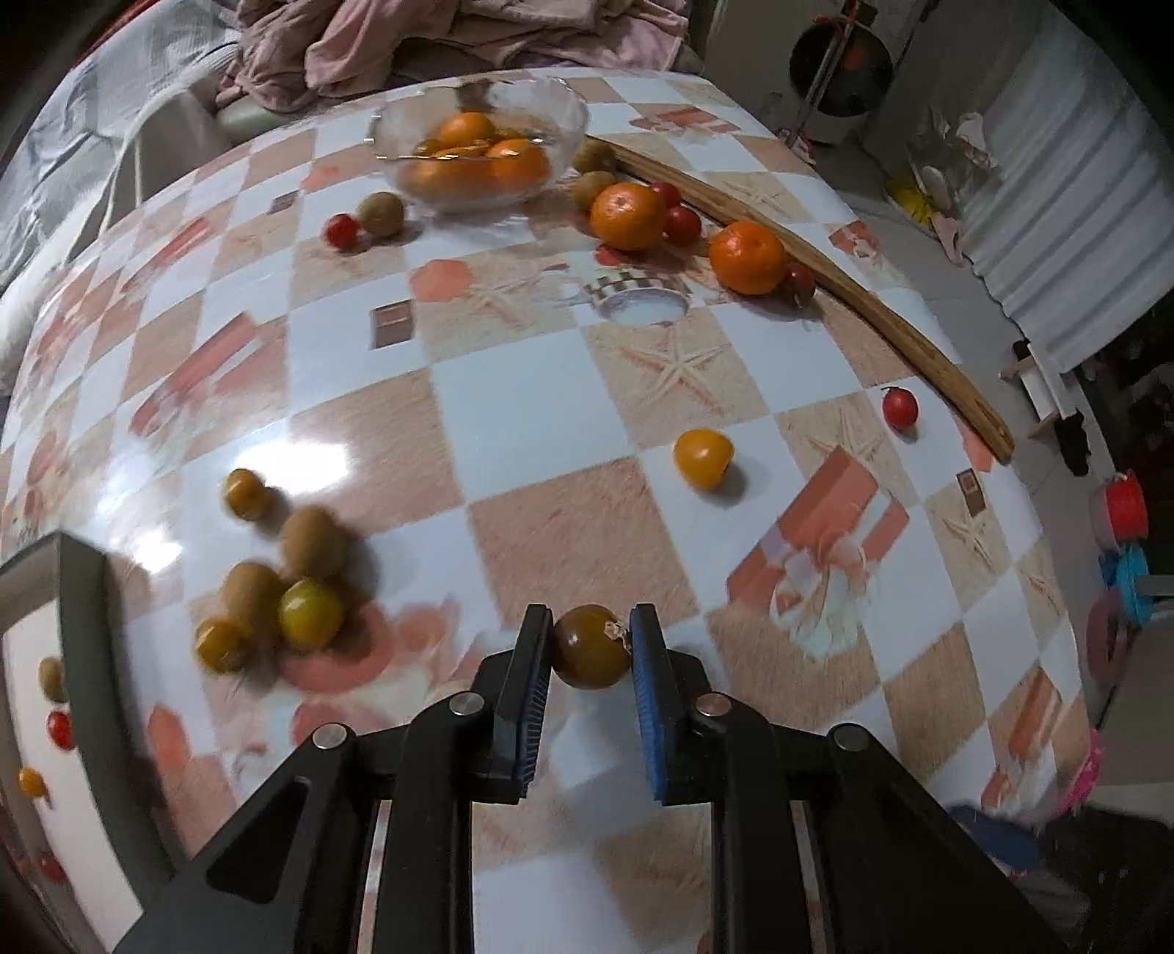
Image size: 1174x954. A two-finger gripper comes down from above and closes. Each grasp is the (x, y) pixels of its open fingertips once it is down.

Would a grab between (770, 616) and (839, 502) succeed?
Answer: No

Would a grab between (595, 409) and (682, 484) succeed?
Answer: No

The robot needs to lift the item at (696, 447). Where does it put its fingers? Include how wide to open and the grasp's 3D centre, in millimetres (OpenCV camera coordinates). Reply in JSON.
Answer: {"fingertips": [[654, 426], [740, 499]], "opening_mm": 43, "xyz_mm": [40, -14, 167]}

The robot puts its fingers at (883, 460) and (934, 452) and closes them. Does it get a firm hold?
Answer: No

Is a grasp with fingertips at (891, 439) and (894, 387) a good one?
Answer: Yes

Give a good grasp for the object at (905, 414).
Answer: [[866, 410], [919, 411]]

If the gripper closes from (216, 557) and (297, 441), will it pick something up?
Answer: Yes

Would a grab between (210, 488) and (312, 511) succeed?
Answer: No

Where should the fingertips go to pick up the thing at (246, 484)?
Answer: [[234, 548], [279, 456]]

